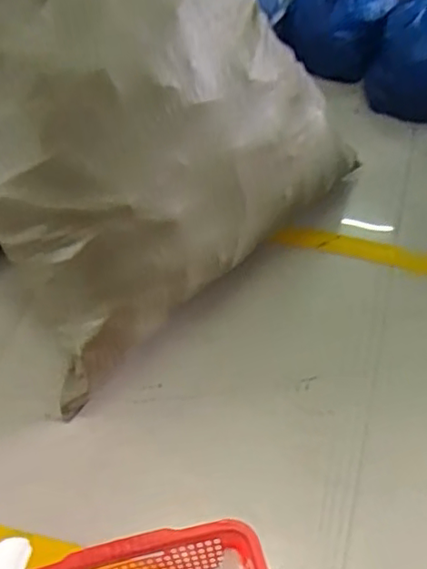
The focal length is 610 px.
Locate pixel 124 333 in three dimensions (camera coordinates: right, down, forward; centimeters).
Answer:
(-16.7, 9.4, 115.0)

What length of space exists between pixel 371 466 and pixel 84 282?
0.657 meters

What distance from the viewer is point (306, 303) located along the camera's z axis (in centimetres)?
136.2

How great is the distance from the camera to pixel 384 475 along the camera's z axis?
45.48 inches

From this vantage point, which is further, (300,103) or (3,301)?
(3,301)

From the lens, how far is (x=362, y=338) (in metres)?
1.316

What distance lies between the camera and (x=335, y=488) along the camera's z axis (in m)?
1.160

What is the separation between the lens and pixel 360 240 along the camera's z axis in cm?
147.1

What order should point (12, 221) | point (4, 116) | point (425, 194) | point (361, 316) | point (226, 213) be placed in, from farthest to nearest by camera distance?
point (425, 194), point (361, 316), point (226, 213), point (12, 221), point (4, 116)

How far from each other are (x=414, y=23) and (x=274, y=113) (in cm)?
75.2

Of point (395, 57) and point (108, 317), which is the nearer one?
point (108, 317)

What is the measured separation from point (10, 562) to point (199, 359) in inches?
31.53

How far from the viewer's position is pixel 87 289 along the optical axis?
1.091m

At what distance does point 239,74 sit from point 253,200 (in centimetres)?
23.4

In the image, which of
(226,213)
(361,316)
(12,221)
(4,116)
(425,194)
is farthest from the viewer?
(425,194)

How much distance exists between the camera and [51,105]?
3.159 feet

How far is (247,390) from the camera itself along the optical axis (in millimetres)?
1272

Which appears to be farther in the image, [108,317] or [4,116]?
[108,317]

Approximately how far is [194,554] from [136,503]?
0.304 m

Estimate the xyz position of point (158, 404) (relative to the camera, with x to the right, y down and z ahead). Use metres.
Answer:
(-0.114, 0.252, 1.263)

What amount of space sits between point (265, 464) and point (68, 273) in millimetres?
530

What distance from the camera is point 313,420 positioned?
1.230m

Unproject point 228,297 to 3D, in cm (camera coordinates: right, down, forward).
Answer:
(3.5, 3.1, 137.7)
